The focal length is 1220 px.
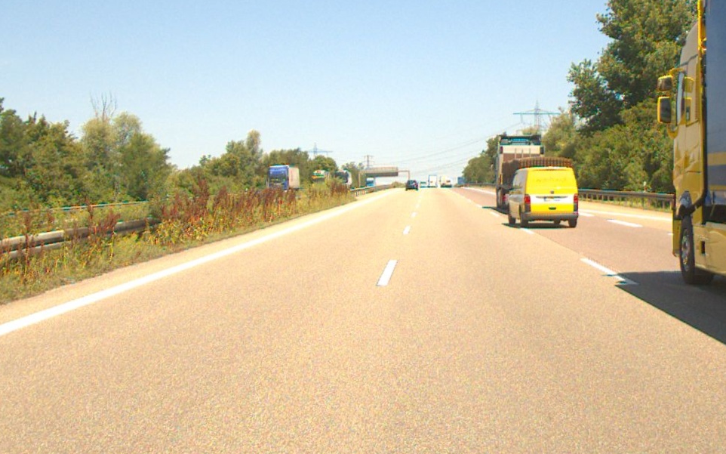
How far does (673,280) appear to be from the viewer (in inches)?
702

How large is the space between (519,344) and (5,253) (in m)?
8.70

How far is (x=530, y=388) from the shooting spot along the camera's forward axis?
8.92 metres

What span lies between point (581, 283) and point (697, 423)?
33.1 ft

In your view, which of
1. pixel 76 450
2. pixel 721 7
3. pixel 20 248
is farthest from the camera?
pixel 20 248

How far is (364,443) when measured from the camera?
7128 millimetres

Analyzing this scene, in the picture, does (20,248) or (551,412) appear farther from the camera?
(20,248)

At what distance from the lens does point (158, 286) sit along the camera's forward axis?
59.9 feet

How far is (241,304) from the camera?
1552 cm

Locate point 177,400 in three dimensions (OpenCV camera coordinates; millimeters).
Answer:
(-1301, 1161, 8723)

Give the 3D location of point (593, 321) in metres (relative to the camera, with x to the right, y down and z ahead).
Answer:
(2.46, 0.96, 12.95)

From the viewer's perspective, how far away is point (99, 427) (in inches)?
306

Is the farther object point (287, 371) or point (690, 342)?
point (690, 342)

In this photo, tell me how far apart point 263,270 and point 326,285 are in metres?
3.06

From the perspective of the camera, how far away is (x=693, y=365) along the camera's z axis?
32.0 feet

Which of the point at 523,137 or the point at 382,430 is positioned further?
the point at 523,137

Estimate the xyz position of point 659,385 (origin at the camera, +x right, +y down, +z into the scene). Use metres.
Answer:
(2.16, 1.10, 8.80)

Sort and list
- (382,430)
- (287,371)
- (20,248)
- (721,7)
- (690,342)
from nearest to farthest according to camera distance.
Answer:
1. (382,430)
2. (287,371)
3. (690,342)
4. (721,7)
5. (20,248)

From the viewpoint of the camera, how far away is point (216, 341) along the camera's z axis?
1192 cm

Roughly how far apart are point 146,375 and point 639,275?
10814 millimetres

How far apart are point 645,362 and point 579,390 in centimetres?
145

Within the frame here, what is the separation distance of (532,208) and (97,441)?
31.8 metres

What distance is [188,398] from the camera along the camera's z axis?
8761 millimetres
